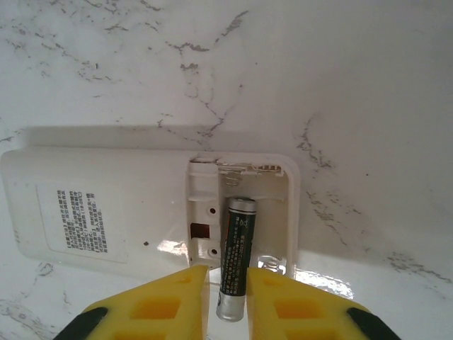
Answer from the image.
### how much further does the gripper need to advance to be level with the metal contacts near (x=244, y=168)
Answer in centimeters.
Approximately 1.4 cm.

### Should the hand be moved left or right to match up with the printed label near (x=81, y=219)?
My answer: left.

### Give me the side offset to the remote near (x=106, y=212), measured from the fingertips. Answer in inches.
Looks like 1.8 in left.

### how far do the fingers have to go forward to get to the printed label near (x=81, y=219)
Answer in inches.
I'd say 0.9 in.

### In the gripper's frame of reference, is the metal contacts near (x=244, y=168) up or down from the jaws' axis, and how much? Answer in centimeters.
Shift 3.4 cm up.

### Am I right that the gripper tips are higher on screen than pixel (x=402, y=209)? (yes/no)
No.

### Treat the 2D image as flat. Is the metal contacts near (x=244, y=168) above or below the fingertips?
In the 2D image, the metal contacts near (x=244, y=168) is above the fingertips.

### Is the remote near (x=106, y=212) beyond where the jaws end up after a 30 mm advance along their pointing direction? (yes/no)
no

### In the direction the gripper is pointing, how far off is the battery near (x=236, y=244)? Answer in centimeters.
Roughly 0.8 cm.

